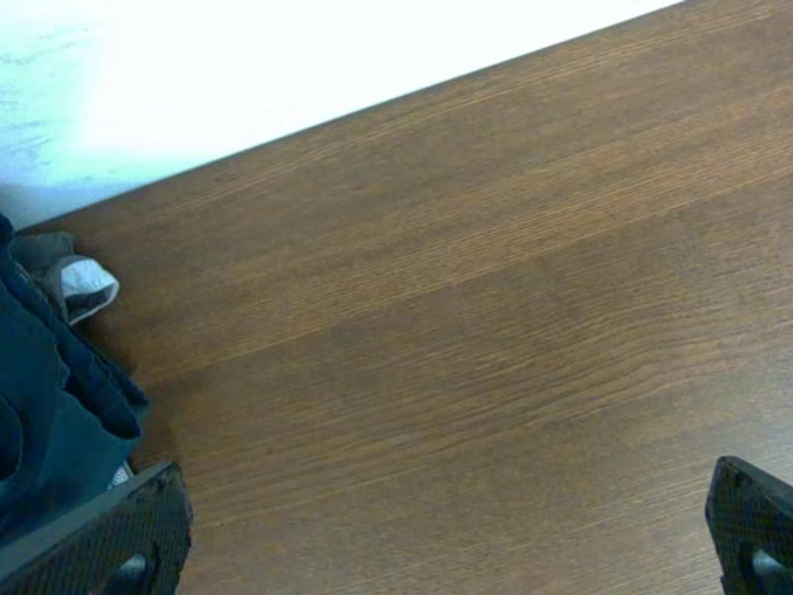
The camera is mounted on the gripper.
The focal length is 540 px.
Could you tell me how far to the left or right the grey garment at (78, 283) is from the fingers (inches)? Answer in a sentence. Centering the tool tip on the grey garment at (78, 283) calls for a sideways translation of 10.0 inches to the left.
What's the approach-axis offset to the navy cloth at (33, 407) from the fingertips (inches)? Answer in a sentence. The along-axis distance from the fingertips to the navy cloth works out to 7.0 inches.
how far till the fingertips are even with the grey garment at (78, 283)
Use inches. Answer in a sentence. Projected onto the approach axis, the distance from the fingertips to the grey garment at (78, 283) comes to 10.1 inches.
Tell me the sideways offset of the navy cloth relative to the end effector. Use inches. Answer in a sentence. I need to move sideways to line up with the navy cloth, and the move is 9.6 inches to the left.
